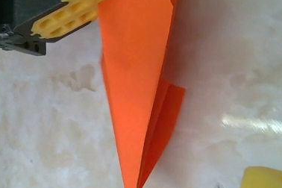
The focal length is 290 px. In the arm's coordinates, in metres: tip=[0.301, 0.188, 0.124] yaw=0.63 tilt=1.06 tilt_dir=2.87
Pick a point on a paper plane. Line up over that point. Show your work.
Paper plane: at (139, 52)
Spot straight below the gripper: (246, 171)
Error right in the picture: about -0.024 m
Error up in the picture: about 0.065 m
Picture right, in the arm's axes = (cos(yaw), sin(yaw)) = (cos(0.63), sin(0.63)) = (0.808, 0.589)
Picture up, in the arm's axes = (-sin(yaw), cos(yaw)) = (-0.589, 0.808)
Move = error right * picture right + error up * picture up = -0.024 * (0.808, 0.589) + 0.065 * (-0.589, 0.808) = (-0.058, 0.038) m
Goal = tip + move = (0.301, 0.188) + (-0.058, 0.038) = (0.243, 0.226) m
Distance to move = sqrt((-0.058)^2 + 0.038^2) = 0.069 m
Lined up before moving (within 0.02 m)? 0.069 >= 0.02, so no
